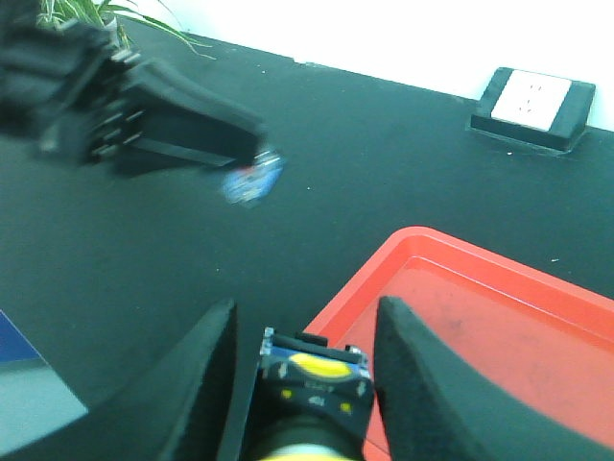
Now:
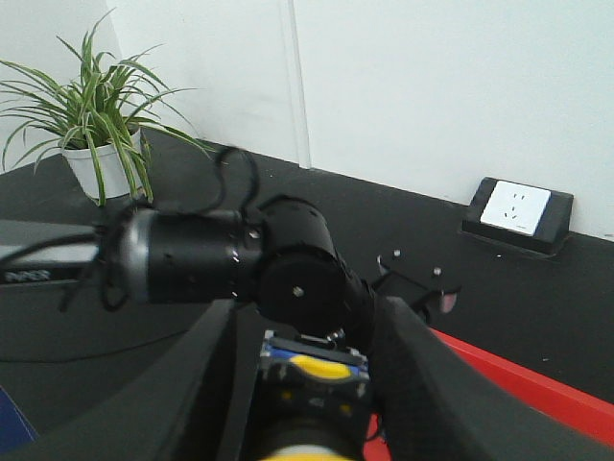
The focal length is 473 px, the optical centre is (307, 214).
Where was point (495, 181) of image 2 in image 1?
[510, 70]
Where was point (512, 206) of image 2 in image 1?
[528, 98]
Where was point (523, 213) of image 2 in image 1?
[539, 106]
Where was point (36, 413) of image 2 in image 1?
[25, 320]
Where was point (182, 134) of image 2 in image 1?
[164, 25]
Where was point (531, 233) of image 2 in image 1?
[546, 128]
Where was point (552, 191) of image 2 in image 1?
[572, 81]
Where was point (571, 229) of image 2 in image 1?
[589, 123]
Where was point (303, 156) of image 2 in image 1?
[297, 48]
